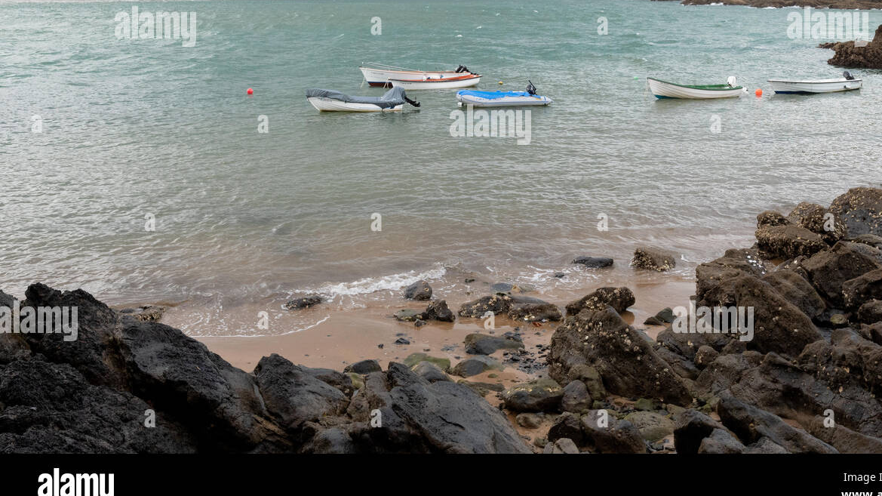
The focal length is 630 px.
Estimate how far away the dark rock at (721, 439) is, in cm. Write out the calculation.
Edge pixels: (699, 447), (744, 447)
Actual span ≈ 38.1 cm
Span in the image = 744 − 699 = 45 px
Depth = focal length × actual span ÷ span in the image = 630 × 38.1 ÷ 45 = 533.4 cm
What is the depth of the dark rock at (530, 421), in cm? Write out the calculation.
Edge pixels: (515, 420), (544, 420)
Actual span ≈ 31.6 cm
Span in the image = 544 − 515 = 29 px
Depth = focal length × actual span ÷ span in the image = 630 × 31.6 ÷ 29 = 686.5 cm
